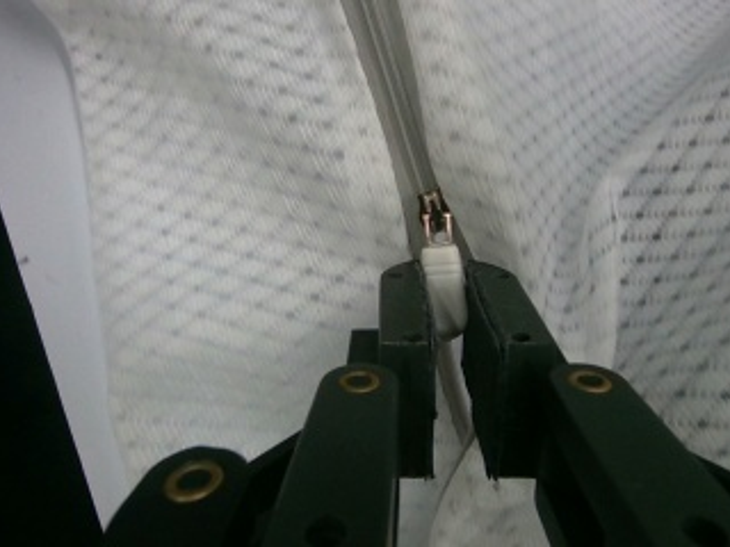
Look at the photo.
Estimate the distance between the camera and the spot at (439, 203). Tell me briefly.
About 10 centimetres from the camera.
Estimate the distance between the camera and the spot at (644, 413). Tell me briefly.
About 6 centimetres from the camera.
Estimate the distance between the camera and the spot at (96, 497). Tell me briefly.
About 12 centimetres from the camera.
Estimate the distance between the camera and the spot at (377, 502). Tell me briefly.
About 5 centimetres from the camera.
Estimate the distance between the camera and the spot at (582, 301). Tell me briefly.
About 11 centimetres from the camera.
